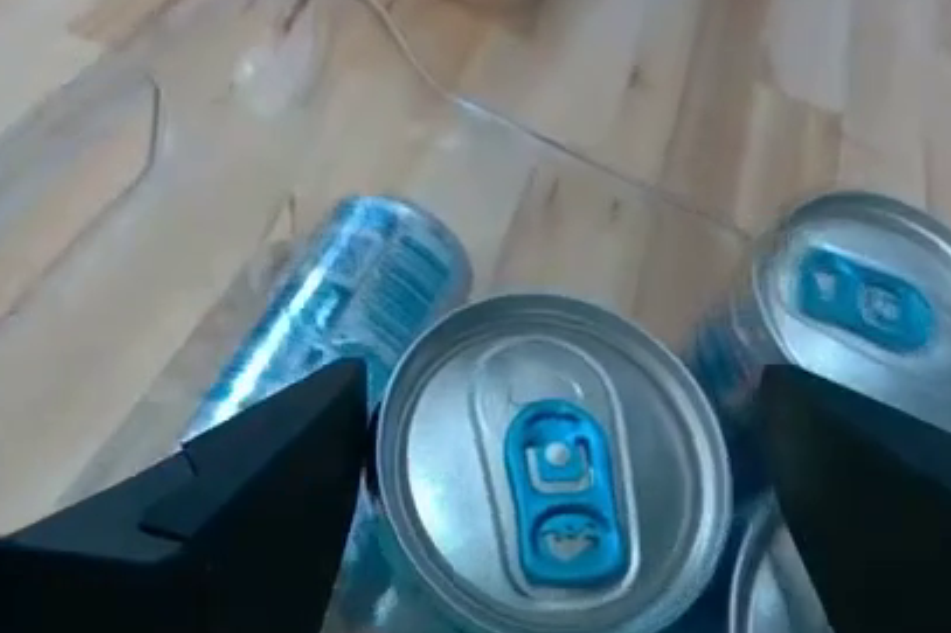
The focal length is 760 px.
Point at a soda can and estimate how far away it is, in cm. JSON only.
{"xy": [550, 487], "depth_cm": 10.3}
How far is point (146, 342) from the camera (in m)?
0.241
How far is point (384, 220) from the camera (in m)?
0.217
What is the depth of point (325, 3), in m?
0.334
